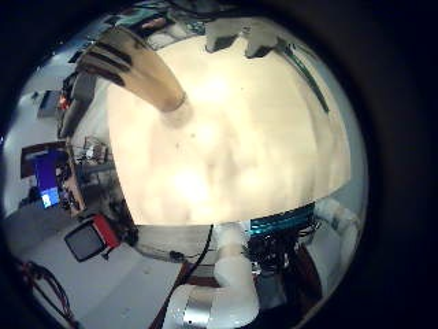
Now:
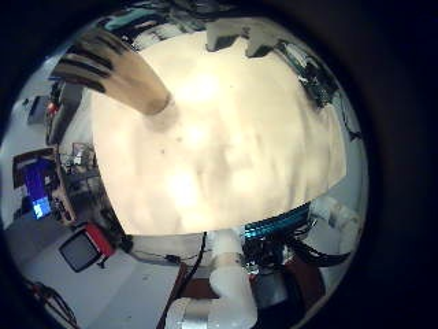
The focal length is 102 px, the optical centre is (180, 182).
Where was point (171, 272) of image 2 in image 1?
[174, 268]
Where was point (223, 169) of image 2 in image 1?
[233, 165]
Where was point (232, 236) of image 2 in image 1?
[238, 229]
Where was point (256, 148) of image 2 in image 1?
[265, 147]
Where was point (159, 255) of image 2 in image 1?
[163, 251]
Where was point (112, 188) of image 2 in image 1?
[126, 179]
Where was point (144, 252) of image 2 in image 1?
[148, 247]
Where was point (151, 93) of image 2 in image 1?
[168, 91]
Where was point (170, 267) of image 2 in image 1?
[173, 264]
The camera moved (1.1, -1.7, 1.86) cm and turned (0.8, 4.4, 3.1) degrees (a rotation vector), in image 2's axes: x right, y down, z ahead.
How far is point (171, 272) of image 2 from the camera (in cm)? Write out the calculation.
Match in image 1: (174, 268)
Lens distortion: too large to triangulate
Depth: about 122.1 cm
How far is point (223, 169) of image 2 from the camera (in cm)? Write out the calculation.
Match in image 1: (233, 165)
Lens distortion: small
With the camera's turn undone = (233, 165) rotated by (-0.8, -4.4, -3.1) degrees = (222, 165)
Parallax in y = 165 - 169 = -4 px, too small to triangulate
Depth: about 25.2 cm
